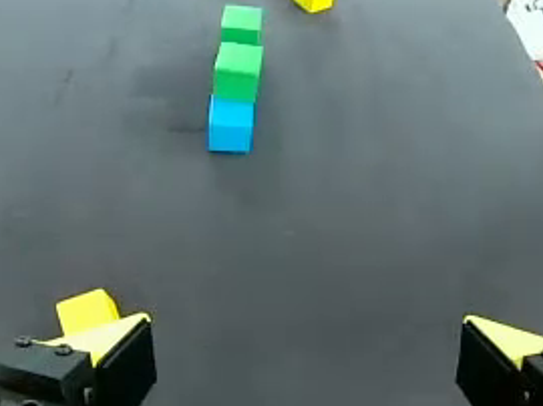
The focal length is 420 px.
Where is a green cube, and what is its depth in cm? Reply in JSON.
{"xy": [238, 63], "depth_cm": 28.1}
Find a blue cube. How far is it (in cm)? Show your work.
Location: (230, 117)
Edges: (228, 150), (232, 100)
Apparent size = sqrt((232 - 228)^2 + (150 - 100)^2) = 50 px
Real size: about 3.6 cm
Distance = focal length * real size / apparent size = 420 * 3.6 / 50 = 30.2 cm
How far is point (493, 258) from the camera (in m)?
0.294
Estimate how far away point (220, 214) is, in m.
0.281
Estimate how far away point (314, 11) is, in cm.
42.5
